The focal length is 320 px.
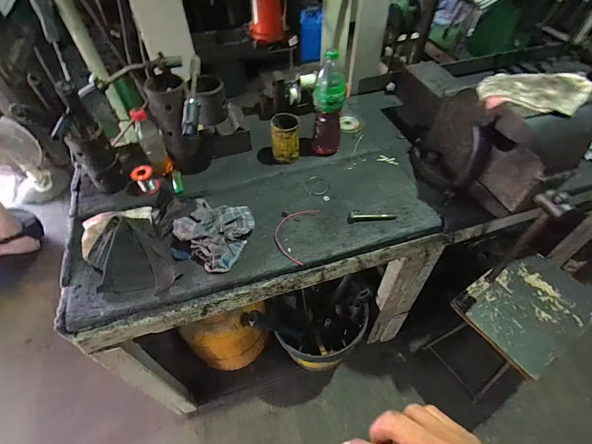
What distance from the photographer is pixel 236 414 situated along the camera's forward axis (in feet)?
4.094

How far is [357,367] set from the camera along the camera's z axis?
4.490ft

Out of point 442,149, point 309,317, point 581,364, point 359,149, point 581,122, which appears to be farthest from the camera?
point 581,364

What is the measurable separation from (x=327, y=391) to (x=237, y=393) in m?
0.364

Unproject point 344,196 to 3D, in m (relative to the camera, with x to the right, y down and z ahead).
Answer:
(0.127, -0.067, 0.833)

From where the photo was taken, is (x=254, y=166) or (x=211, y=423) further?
(x=211, y=423)

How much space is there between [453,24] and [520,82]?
458mm

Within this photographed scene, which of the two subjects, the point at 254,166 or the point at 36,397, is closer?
the point at 254,166

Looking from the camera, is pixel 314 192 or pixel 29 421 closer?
pixel 314 192

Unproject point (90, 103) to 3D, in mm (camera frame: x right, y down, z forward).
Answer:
(-490, -284, 762)

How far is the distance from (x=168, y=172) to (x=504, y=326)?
106.4 cm

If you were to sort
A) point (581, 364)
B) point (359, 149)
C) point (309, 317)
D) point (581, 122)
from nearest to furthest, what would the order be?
point (581, 122) < point (359, 149) < point (309, 317) < point (581, 364)

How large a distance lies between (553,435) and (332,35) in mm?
1815

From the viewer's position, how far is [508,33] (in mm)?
1257

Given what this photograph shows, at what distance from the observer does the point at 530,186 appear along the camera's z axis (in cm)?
64.8

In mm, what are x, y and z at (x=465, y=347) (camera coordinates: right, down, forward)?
(706, 521, 1324)

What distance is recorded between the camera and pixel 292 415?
127.5 cm

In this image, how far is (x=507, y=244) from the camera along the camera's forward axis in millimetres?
1428

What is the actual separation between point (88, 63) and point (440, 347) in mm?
1554

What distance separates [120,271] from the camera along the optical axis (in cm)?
68.3

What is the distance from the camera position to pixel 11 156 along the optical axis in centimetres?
187.9

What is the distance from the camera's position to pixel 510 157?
0.681m

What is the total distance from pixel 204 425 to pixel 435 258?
3.427 ft
